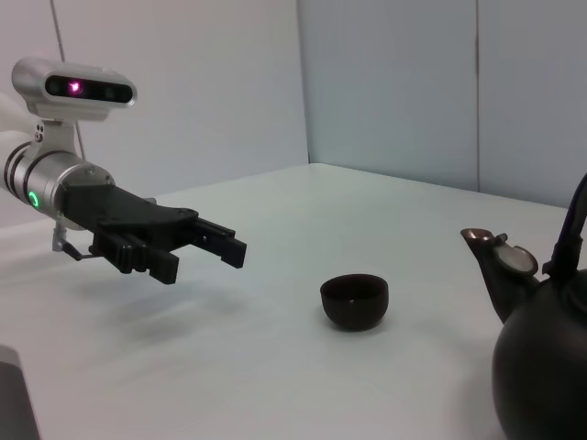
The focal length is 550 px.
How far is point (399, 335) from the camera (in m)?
0.402
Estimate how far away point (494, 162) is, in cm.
73.9
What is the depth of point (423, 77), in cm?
79.9
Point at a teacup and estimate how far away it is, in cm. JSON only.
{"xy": [354, 300], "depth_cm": 43.1}
